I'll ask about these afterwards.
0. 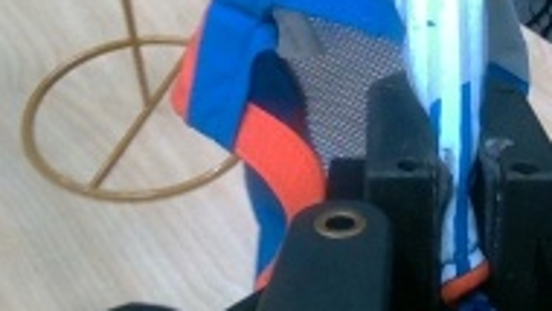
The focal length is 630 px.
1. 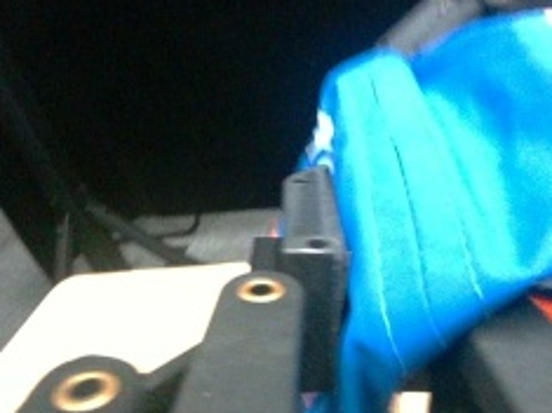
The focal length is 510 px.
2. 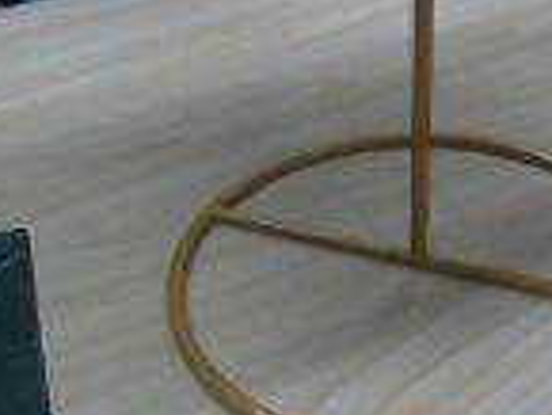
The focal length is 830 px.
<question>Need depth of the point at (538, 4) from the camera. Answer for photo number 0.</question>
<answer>1.598 metres</answer>
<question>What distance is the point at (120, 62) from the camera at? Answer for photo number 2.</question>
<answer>0.415 metres</answer>
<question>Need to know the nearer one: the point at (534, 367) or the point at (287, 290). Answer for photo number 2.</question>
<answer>the point at (534, 367)</answer>
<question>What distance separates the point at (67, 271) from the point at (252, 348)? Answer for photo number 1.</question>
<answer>1.653 metres</answer>
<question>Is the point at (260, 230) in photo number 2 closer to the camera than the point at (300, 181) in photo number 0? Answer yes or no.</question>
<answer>no</answer>
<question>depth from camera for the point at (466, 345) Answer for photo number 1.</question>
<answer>0.066 metres</answer>
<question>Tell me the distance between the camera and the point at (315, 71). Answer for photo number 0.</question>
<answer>0.122 metres</answer>
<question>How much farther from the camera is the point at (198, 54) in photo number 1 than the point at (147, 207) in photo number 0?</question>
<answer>0.991 metres</answer>
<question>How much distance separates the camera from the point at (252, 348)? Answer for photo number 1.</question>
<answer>0.061 metres</answer>
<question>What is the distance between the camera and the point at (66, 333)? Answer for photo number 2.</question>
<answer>0.256 metres</answer>
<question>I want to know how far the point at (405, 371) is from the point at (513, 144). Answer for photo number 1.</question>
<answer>0.039 metres</answer>
